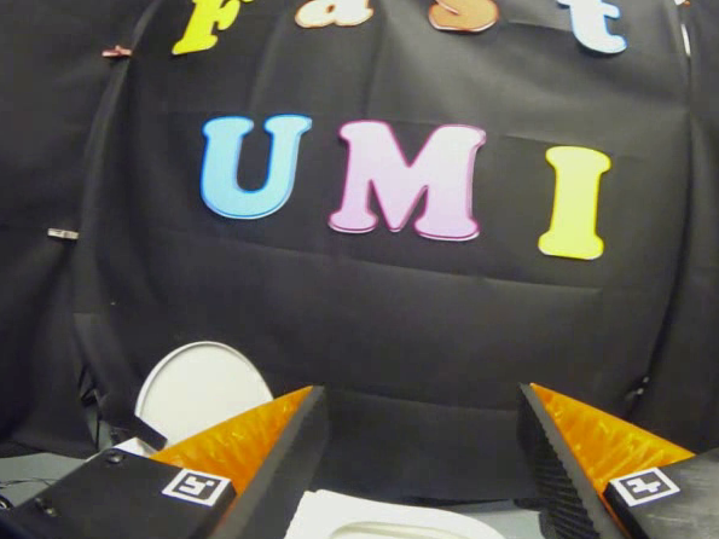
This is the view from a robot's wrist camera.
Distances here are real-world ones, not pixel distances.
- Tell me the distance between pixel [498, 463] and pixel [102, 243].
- 147.5 centimeters
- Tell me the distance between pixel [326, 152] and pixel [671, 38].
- 116.6 centimeters
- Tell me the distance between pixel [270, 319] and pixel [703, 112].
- 138.1 centimeters
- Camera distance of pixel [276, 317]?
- 103.1 centimeters
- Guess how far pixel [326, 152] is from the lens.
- 98.1 centimeters
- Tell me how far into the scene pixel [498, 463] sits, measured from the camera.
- 93.0 centimeters
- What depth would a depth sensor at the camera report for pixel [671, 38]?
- 73.2 centimeters
